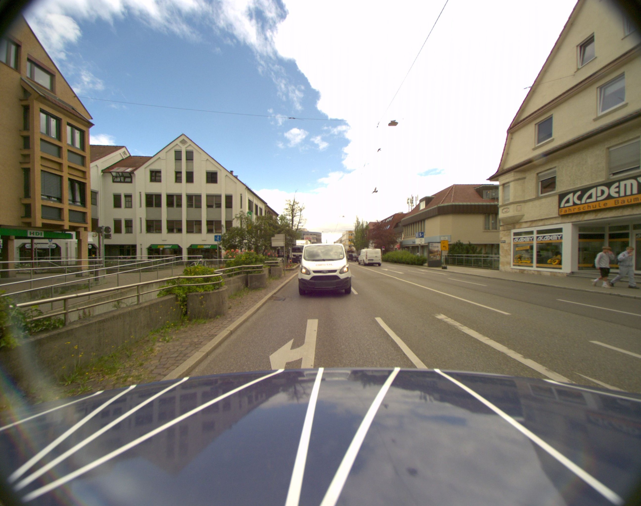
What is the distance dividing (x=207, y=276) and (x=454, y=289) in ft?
30.8

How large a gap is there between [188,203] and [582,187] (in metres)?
36.2

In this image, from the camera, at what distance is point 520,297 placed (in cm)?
796

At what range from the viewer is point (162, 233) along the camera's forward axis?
29129 mm

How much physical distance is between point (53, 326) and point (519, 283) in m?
16.2

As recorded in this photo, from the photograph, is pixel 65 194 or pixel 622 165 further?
pixel 65 194

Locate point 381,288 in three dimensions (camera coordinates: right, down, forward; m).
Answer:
(2.65, 1.49, 10.06)

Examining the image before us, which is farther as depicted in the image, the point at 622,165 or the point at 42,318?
the point at 622,165

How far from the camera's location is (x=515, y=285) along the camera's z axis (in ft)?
38.1

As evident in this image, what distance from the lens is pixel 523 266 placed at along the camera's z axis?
594 inches

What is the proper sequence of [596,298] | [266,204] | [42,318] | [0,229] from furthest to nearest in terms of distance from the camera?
1. [266,204]
2. [0,229]
3. [596,298]
4. [42,318]

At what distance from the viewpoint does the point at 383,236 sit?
44762mm

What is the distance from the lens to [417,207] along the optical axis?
42623mm

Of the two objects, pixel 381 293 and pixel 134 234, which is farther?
pixel 134 234

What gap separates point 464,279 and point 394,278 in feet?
14.6

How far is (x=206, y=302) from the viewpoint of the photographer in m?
5.06

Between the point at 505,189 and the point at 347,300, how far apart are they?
16.0 metres

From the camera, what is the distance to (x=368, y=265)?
81.5 feet

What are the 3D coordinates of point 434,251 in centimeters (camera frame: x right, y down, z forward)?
(1140, -43, 2280)

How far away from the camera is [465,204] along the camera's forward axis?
1177 inches

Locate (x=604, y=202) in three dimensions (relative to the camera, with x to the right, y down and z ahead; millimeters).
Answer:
(13211, -2468, 10524)

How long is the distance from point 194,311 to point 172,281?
11715mm

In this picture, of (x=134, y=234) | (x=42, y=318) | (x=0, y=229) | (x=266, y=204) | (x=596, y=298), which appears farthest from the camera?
(x=266, y=204)
